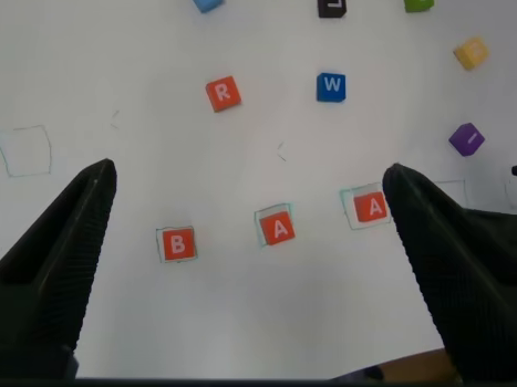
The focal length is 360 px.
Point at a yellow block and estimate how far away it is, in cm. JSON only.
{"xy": [472, 52], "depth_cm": 44.8}
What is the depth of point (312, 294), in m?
0.405
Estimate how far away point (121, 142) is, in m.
0.379
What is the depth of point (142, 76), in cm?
38.7
